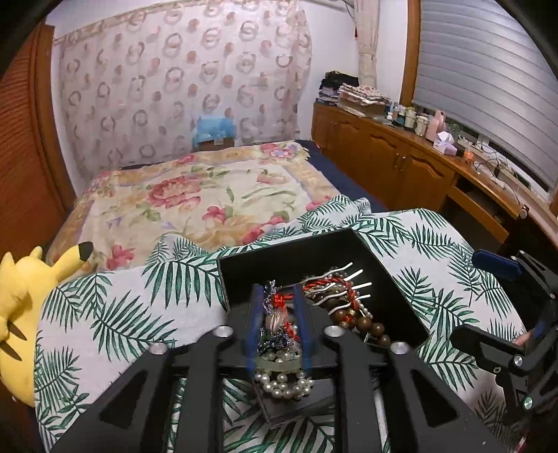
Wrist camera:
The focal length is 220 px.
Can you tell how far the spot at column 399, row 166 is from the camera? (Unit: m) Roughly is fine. 1.19 m.
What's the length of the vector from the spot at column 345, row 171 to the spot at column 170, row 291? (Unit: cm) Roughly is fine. 179 cm.
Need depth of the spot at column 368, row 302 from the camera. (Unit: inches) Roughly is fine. 7 in.
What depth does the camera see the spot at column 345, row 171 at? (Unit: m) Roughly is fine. 1.73 m.
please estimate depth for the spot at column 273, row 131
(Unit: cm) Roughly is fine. 186 cm.
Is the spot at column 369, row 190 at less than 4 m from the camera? Yes.
